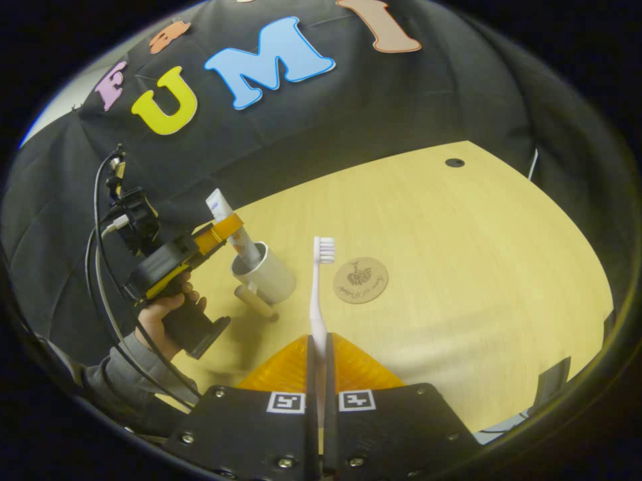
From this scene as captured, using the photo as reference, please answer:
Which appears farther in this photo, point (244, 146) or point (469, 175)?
point (244, 146)

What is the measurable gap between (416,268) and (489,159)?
1.644 feet

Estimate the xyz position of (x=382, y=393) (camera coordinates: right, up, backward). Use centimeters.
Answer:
(2.6, -7.2, -6.5)

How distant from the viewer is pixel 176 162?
67.5 centimetres

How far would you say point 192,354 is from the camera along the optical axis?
0.195 m

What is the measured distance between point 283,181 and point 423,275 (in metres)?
0.593

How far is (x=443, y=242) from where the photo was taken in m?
0.346

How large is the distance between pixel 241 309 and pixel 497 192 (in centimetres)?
64.4

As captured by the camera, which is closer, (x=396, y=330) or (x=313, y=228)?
(x=396, y=330)

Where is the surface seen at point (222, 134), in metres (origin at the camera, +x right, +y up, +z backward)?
(-0.338, 0.418, -0.602)

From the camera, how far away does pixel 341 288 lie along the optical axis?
0.355m

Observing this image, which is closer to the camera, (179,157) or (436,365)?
(436,365)

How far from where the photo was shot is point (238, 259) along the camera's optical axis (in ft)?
1.245

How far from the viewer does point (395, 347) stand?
0.247 meters

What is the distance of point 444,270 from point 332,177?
1.678ft

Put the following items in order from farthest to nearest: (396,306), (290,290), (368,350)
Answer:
(290,290) > (396,306) > (368,350)

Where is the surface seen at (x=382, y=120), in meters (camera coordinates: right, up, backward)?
(0.181, 0.403, -0.524)

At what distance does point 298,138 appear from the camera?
1.986 feet

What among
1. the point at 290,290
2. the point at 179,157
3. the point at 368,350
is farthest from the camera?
the point at 179,157

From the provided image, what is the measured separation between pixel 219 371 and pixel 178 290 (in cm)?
22.8

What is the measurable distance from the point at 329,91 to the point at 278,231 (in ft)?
1.588

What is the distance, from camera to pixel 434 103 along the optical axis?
0.443m

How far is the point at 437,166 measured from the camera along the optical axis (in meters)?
0.524
